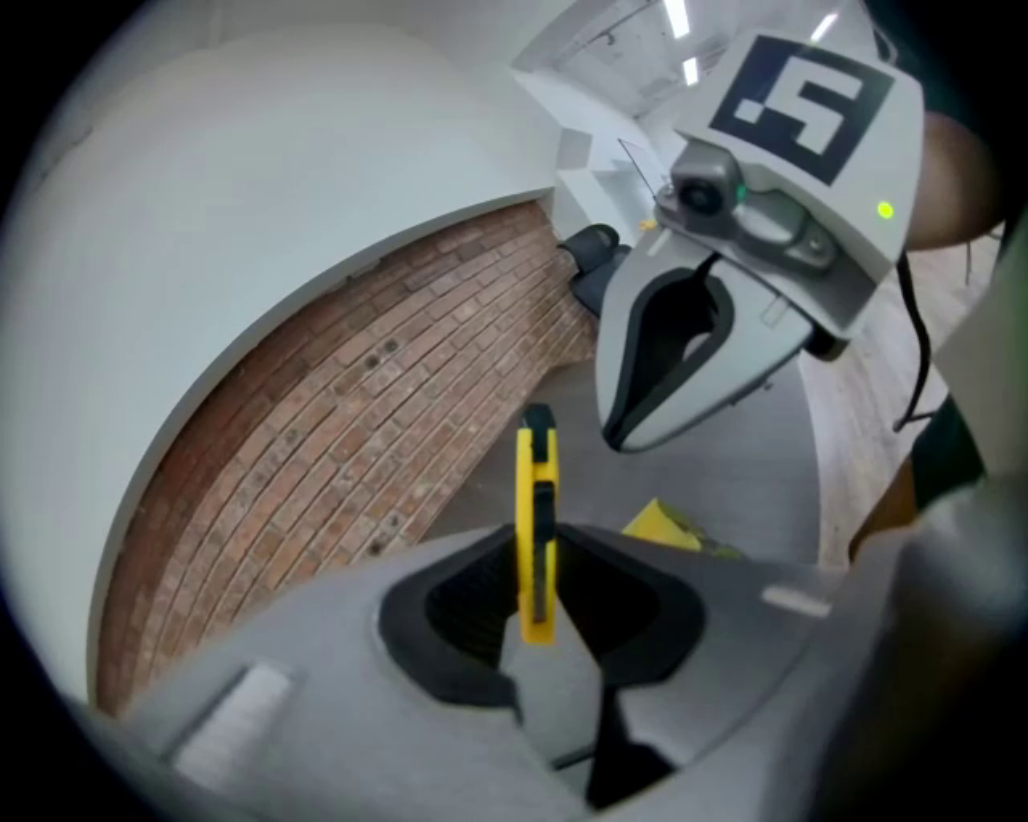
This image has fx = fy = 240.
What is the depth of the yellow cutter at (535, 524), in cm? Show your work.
Physical size ~ 1.9 cm
Opposite edges: (514, 524), (556, 525)
Apparent size = sqrt((556 - 514)**2 + (525 - 524)**2) = 42 px
Distance from the camera = focal length * physical size / apparent size = 240 * 1.9 / 42 = 10.9 cm
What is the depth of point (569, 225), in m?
1.065
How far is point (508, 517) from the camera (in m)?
0.521
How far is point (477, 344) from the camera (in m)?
0.818
